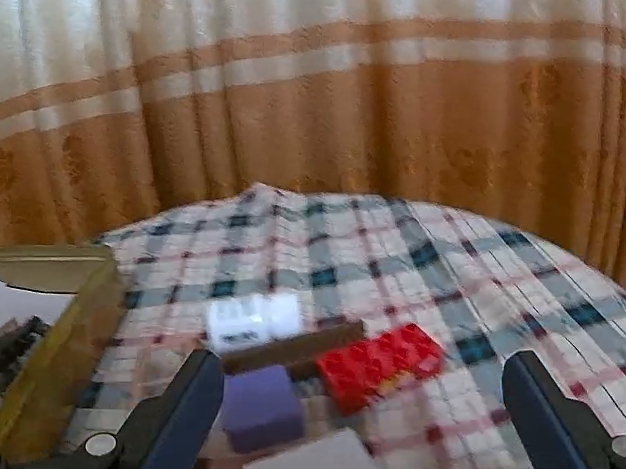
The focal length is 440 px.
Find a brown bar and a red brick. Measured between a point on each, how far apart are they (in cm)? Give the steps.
Brown bar: at (294, 354), depth ~ 23.7 cm
Red brick: at (381, 363), depth ~ 22.1 cm
Offset in the image plane ~ 4.8 cm
Depth offset = 23.7 - 22.1 = 1.6 cm
Total distance = sqrt(offset in the image plane**2 + depth offset**2) = sqrt(4.8**2 + 1.6**2) = 5.1 cm
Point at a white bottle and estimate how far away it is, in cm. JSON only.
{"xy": [252, 318], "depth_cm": 24.8}
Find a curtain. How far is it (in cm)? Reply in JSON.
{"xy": [249, 33], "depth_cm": 52.3}
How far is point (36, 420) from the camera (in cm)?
17.0
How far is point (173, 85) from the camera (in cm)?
55.1
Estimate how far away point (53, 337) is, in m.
0.201
